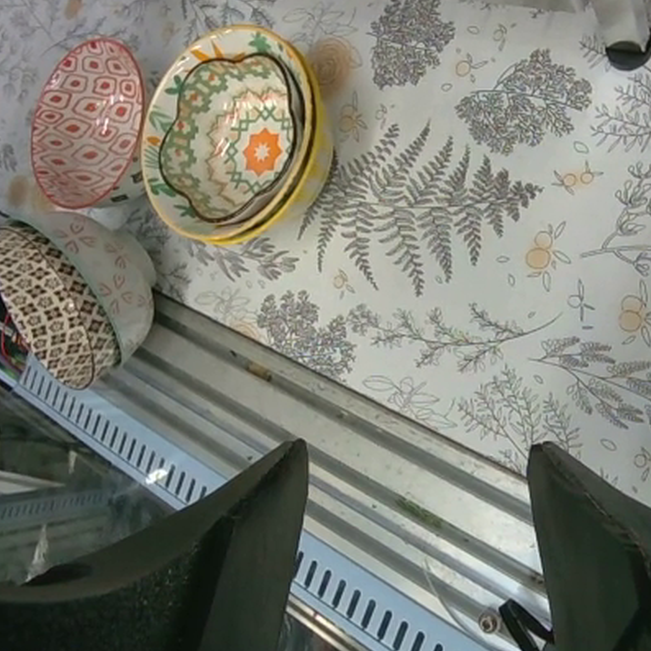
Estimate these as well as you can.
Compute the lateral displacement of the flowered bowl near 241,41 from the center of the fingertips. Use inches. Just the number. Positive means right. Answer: -3.9
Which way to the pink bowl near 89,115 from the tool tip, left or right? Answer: left
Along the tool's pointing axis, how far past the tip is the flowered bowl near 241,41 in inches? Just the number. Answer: 11.0
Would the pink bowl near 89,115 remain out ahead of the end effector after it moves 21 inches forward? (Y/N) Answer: N
